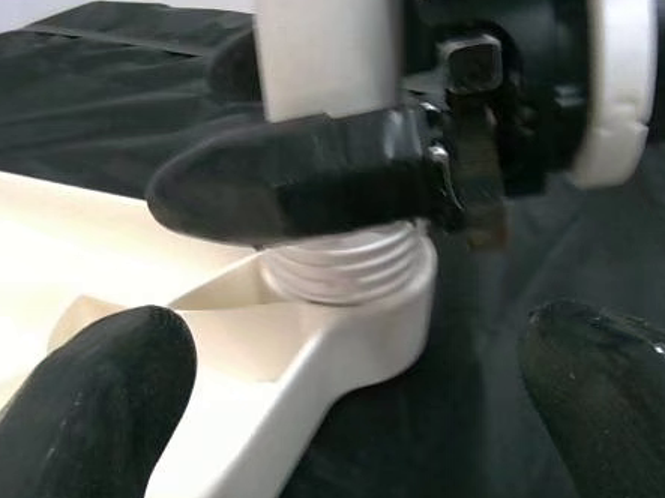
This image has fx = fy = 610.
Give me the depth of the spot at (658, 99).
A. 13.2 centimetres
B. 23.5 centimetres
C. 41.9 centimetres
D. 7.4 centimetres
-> A
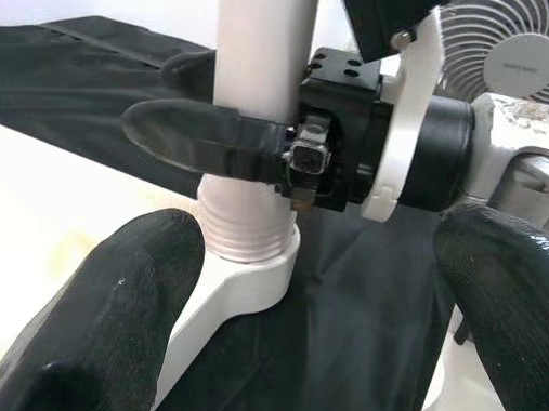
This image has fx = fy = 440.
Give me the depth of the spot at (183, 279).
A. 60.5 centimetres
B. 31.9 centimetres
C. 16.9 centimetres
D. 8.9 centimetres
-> D
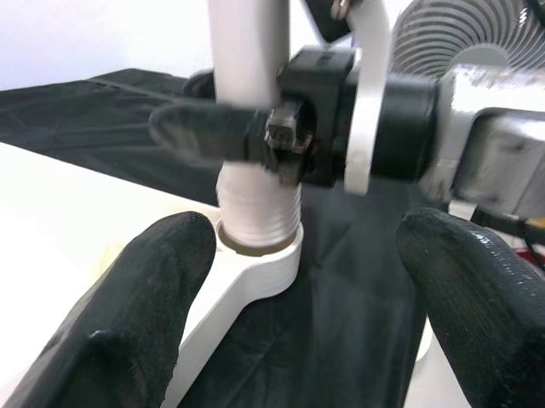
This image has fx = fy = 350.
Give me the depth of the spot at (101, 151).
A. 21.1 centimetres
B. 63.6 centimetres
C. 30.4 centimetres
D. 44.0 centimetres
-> D
